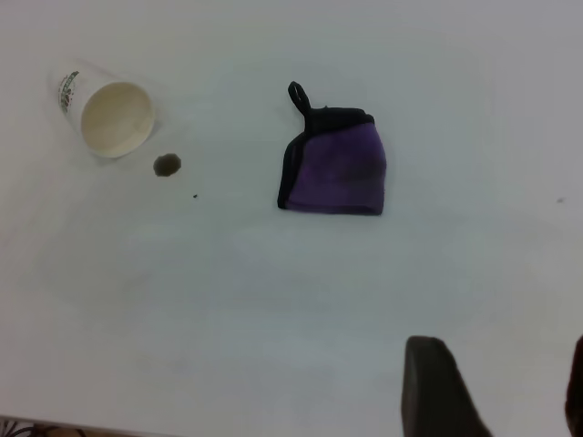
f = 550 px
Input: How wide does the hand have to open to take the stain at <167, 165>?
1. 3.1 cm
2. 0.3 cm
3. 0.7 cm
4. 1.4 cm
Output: 1
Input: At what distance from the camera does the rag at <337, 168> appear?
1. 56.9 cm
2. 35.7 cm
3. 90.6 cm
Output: 1
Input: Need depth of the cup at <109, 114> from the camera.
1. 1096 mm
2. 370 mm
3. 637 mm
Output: 3
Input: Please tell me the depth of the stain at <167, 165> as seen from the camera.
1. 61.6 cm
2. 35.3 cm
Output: 1
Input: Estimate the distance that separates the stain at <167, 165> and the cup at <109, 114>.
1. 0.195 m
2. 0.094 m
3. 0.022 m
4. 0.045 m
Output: 2
